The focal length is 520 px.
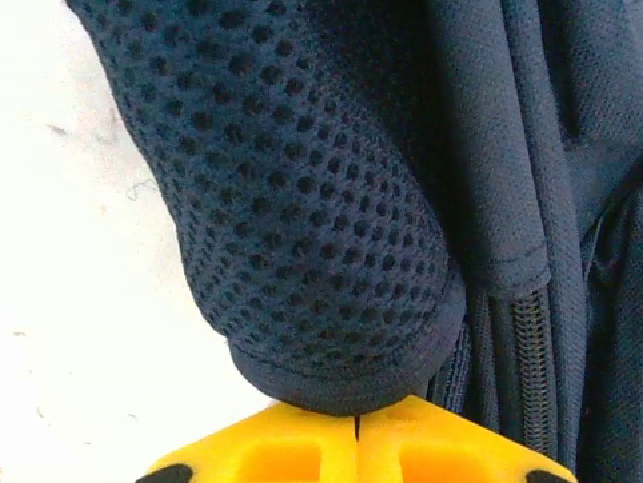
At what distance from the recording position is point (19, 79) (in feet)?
0.311

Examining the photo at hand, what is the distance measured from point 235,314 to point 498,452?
4.0cm

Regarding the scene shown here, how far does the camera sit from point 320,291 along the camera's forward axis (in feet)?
0.224

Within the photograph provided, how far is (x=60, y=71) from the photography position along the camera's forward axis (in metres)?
0.099

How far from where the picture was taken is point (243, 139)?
2.40 inches

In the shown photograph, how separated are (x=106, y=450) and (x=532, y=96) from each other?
0.352ft

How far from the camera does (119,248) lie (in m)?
0.110

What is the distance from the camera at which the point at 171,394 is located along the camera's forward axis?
120mm

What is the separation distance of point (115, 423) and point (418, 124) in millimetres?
87

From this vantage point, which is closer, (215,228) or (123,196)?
(215,228)

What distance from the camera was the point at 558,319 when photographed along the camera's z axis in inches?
4.08

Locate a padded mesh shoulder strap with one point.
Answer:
(288, 171)

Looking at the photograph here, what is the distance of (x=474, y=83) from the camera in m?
0.070

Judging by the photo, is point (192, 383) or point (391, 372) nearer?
point (391, 372)

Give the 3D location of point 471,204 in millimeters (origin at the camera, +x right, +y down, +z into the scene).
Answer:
(23, -6, 78)

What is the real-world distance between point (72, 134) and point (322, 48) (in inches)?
2.40

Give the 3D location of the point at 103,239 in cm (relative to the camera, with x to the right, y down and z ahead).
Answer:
(-4.4, 0.0, 10.7)

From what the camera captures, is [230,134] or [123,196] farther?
[123,196]
